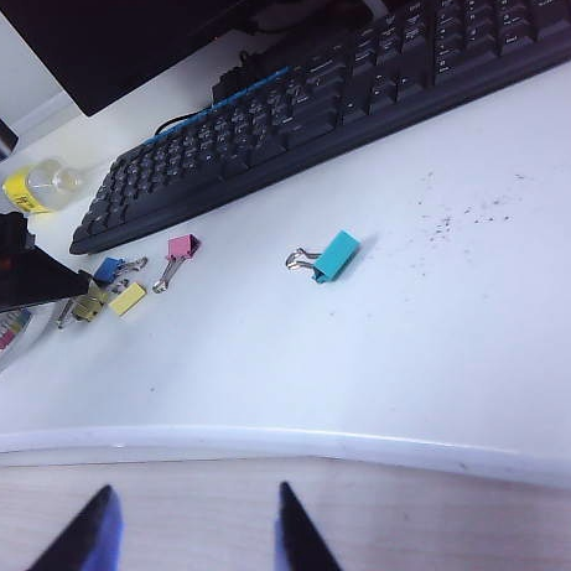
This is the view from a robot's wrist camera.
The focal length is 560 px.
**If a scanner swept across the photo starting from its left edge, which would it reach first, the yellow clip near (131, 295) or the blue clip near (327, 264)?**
the yellow clip

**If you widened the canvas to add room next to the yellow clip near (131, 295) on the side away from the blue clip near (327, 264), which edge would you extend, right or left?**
left

